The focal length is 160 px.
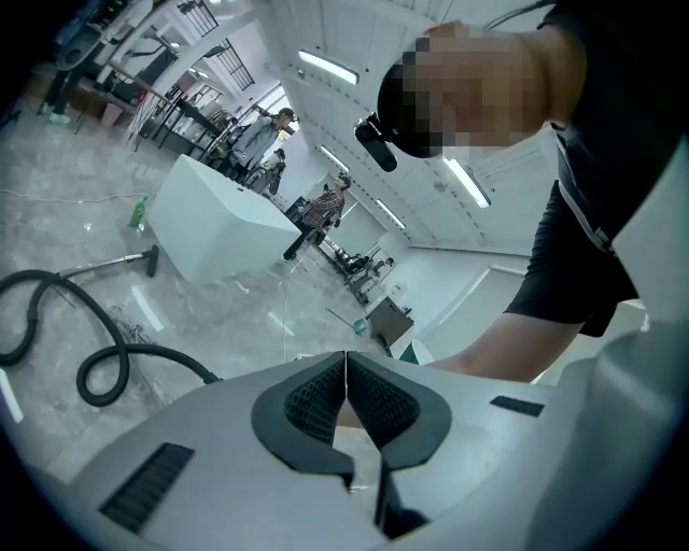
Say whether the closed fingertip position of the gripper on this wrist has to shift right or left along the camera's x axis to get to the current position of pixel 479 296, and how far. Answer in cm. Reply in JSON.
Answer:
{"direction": "right", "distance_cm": 228.5}

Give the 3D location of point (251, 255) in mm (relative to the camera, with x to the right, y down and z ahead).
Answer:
(-814, -168, 1307)

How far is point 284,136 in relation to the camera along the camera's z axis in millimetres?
4945

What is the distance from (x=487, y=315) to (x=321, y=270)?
11.520ft

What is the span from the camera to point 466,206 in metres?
2.403

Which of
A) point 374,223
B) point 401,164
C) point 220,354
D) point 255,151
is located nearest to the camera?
point 220,354

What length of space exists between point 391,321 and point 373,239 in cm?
285.8

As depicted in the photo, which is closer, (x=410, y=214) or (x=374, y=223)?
(x=410, y=214)

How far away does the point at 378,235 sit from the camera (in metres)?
4.998

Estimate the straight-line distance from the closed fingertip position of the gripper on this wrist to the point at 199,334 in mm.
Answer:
1025

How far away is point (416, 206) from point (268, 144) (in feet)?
11.855

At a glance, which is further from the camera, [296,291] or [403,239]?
[403,239]

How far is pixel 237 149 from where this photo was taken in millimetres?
1352

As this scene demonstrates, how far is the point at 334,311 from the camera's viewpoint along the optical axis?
8.473 feet

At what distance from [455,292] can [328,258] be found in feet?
12.822

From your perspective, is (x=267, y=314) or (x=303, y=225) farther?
(x=303, y=225)

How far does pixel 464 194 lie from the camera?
2.242 meters

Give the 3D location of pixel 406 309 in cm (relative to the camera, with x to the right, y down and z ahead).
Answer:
(138.4, 77.9, 347.9)

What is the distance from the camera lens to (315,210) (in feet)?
7.531

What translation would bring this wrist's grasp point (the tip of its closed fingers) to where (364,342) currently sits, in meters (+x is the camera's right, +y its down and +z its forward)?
(0.312, 1.049, 2.398)

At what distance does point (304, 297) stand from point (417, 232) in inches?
155.53

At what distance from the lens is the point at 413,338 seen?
2.701m

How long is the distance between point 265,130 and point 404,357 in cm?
303.8

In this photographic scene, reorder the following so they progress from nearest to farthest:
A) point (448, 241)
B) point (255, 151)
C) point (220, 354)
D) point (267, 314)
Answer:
1. point (220, 354)
2. point (267, 314)
3. point (255, 151)
4. point (448, 241)

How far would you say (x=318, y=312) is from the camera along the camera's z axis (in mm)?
2111

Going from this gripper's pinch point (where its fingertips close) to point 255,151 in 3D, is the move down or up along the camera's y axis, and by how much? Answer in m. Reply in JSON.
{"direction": "up", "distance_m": 1.487}

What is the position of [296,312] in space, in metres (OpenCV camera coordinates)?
(-0.519, 0.412, 1.702)
